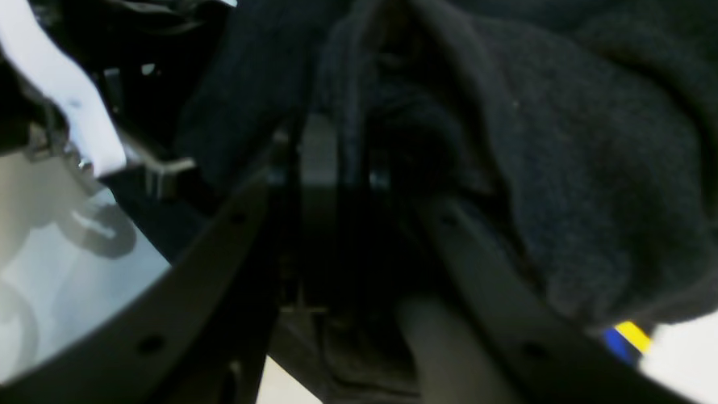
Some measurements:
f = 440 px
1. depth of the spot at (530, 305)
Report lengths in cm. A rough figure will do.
about 7 centimeters
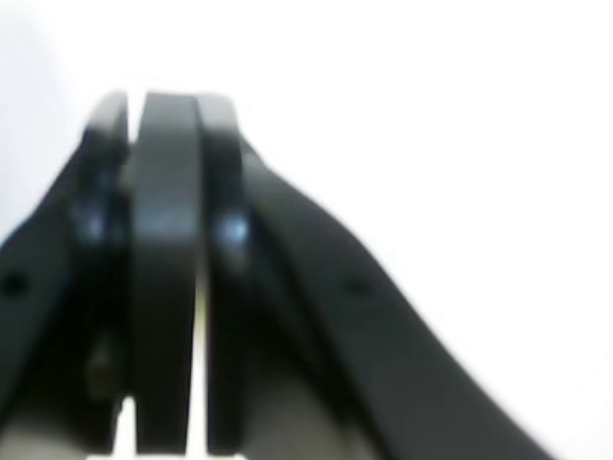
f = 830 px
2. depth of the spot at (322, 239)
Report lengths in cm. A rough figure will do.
about 9 centimeters
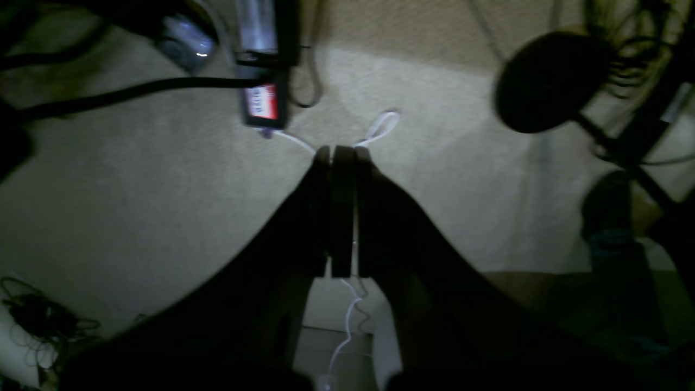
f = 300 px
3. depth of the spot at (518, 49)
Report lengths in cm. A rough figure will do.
about 32 centimeters
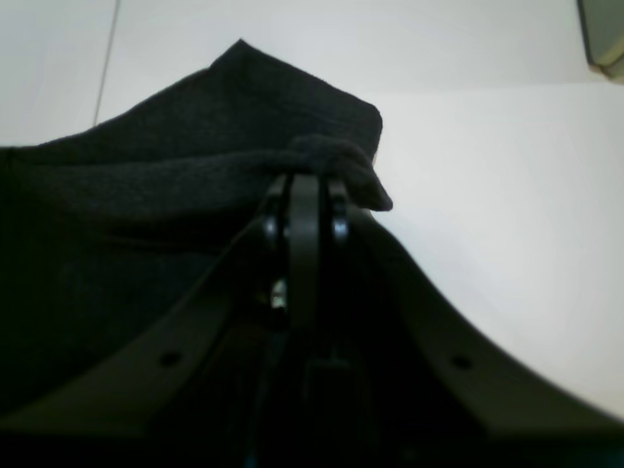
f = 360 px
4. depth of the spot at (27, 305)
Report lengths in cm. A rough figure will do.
about 17 centimeters
